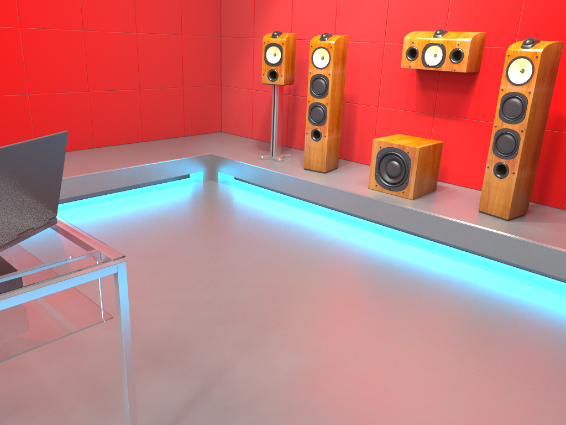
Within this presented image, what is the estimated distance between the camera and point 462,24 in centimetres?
344

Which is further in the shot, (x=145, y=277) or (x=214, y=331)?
(x=145, y=277)

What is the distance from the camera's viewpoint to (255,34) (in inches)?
189

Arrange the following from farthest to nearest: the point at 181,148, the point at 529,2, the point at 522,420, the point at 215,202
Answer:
the point at 181,148
the point at 215,202
the point at 529,2
the point at 522,420

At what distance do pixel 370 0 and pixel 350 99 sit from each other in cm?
79

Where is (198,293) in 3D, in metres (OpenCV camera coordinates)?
(-0.43, 0.41, 2.50)

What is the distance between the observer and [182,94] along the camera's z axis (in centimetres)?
498

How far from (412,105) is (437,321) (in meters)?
2.04

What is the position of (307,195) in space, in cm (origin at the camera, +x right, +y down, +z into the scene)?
(19, -13, 373)

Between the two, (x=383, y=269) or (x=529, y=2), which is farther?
(x=529, y=2)

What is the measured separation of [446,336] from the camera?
7.26 feet

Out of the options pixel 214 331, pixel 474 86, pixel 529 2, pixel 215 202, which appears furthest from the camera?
pixel 215 202

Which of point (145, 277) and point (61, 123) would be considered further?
point (61, 123)

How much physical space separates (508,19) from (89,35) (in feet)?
10.7

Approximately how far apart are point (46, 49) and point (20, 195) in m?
3.22

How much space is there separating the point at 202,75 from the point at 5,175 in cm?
417

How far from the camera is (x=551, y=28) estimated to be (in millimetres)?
3079

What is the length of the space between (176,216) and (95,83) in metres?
1.62

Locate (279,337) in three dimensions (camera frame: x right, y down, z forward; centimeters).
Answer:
(-1, 55, 216)

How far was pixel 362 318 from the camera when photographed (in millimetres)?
2334

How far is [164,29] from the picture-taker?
15.3ft

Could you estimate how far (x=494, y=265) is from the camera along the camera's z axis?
9.75ft

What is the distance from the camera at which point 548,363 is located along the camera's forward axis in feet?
6.74
